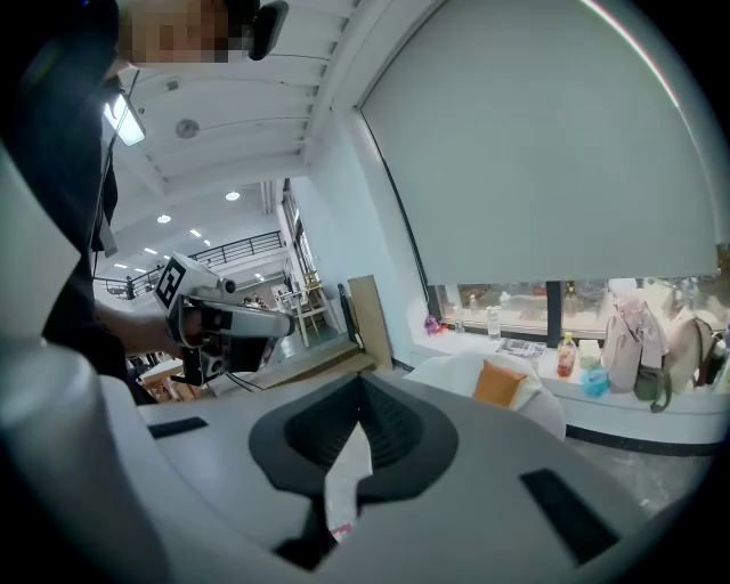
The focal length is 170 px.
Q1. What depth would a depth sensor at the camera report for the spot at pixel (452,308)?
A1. Measured from the camera, the spot at pixel (452,308) is 1.46 meters away.

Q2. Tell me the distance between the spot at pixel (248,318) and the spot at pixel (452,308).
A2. As the crow flies, the spot at pixel (248,318) to the spot at pixel (452,308) is 1.62 meters.

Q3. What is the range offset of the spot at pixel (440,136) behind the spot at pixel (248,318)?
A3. Subtracting the depth of the spot at pixel (248,318) from that of the spot at pixel (440,136) gives 0.68 meters.

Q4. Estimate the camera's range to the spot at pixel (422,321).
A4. The camera sees the spot at pixel (422,321) at a depth of 1.42 meters.

